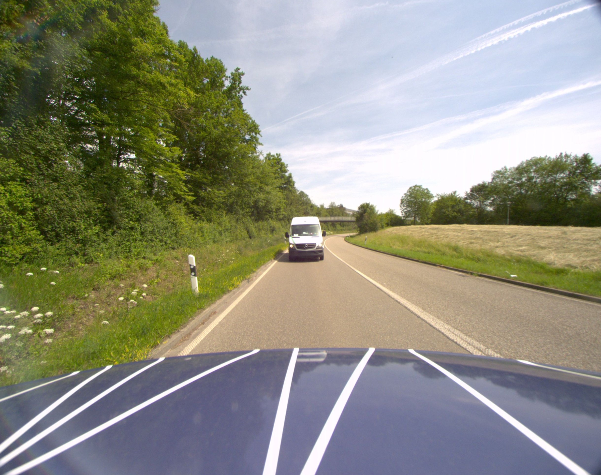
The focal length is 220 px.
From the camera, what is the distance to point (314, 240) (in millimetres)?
12752

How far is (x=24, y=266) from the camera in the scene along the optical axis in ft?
16.6

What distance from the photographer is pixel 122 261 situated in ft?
22.9

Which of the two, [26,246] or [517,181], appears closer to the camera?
[26,246]

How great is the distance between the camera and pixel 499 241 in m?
14.2

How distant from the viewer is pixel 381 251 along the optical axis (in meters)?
17.8

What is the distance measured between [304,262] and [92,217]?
8.69 m

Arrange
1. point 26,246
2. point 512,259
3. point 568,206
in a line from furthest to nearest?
point 568,206 → point 512,259 → point 26,246

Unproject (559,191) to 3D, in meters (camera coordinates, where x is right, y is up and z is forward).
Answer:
(36.38, 6.46, 32.13)

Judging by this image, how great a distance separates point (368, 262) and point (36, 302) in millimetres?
11620

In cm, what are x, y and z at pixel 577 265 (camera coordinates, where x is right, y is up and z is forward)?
(1014, -103, 840)

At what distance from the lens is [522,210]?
123 ft

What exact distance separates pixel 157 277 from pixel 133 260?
3.14 feet

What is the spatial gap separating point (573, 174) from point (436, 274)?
44276 millimetres

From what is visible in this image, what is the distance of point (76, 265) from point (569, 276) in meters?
14.8

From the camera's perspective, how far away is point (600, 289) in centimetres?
543

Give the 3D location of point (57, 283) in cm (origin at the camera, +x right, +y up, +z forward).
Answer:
(-508, -96, 458)

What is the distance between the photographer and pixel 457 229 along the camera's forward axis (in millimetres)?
21594

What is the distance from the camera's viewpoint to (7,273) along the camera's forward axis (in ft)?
14.2

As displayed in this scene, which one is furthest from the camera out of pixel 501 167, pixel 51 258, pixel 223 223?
pixel 501 167

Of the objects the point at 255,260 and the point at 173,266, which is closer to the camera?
the point at 173,266

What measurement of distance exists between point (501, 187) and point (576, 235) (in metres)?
35.0

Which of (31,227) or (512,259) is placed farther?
(512,259)
